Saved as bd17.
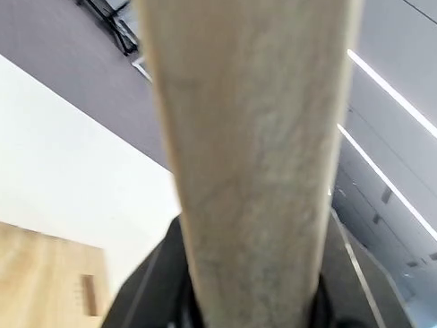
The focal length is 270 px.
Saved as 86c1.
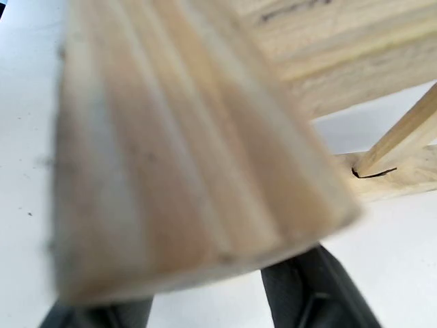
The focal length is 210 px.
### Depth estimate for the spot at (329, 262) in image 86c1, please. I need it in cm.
6.1cm.

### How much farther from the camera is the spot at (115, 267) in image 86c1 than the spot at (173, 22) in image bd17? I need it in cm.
2.3cm.

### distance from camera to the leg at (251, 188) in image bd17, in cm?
4.9cm.

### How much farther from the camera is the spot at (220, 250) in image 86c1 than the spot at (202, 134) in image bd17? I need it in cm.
2.0cm.

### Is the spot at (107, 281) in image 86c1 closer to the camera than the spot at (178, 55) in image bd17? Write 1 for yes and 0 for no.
0

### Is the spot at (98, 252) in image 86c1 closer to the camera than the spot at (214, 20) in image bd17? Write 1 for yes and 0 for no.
0

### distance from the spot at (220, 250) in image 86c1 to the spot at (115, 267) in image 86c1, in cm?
3.2cm.

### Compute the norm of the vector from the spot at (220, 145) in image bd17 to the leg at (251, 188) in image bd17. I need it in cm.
1.0cm.

